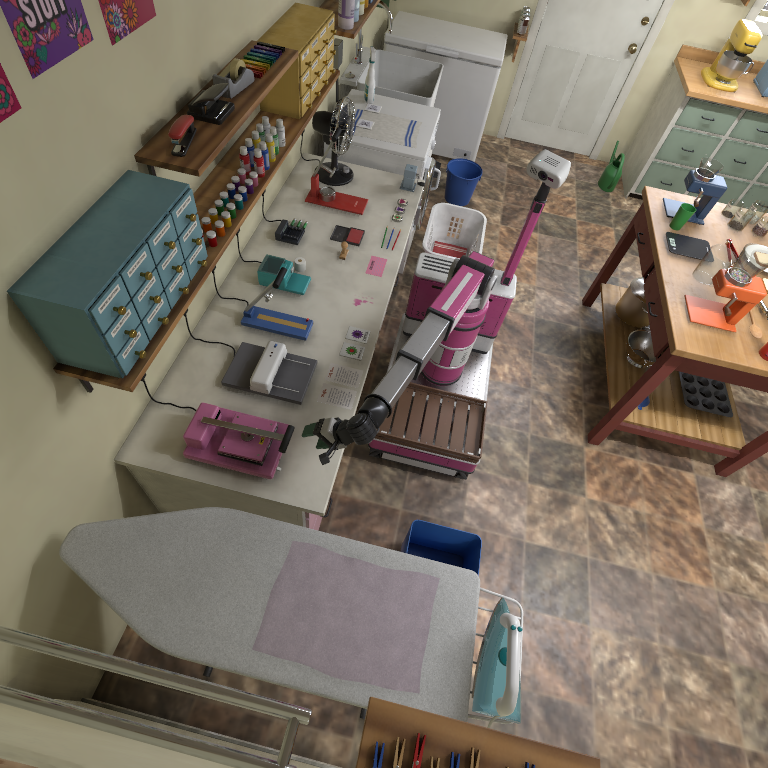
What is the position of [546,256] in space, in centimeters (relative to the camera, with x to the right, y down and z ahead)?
(122.1, -95.8, 361.6)

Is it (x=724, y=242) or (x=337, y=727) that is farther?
(x=724, y=242)

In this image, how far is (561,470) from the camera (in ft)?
8.45

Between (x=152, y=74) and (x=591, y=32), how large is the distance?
3907mm

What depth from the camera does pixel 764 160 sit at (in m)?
3.71

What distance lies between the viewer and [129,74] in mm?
1195

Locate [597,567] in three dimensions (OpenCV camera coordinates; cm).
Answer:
(101.7, 87.4, 229.3)

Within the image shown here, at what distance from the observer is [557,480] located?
2.54 m

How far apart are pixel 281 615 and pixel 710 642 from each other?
6.678 ft

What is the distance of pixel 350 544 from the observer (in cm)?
135.3

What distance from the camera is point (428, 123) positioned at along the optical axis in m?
2.85

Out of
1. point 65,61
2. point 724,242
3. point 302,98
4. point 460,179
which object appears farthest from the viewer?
point 460,179

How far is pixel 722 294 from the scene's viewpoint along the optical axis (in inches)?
77.44

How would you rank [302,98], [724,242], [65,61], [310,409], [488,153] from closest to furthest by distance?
1. [65,61]
2. [310,409]
3. [302,98]
4. [724,242]
5. [488,153]

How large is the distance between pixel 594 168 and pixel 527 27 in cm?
132.2

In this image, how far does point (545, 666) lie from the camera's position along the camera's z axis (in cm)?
202.4

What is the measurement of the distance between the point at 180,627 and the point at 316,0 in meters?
2.71

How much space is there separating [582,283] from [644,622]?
7.365 ft

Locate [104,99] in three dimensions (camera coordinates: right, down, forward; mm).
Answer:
(-658, -670, 1133)

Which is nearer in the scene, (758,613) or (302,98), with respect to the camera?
(302,98)

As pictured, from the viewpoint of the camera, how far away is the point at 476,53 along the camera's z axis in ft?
11.60

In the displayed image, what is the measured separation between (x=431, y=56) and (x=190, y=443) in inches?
137.83

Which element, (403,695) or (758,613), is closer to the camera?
(403,695)
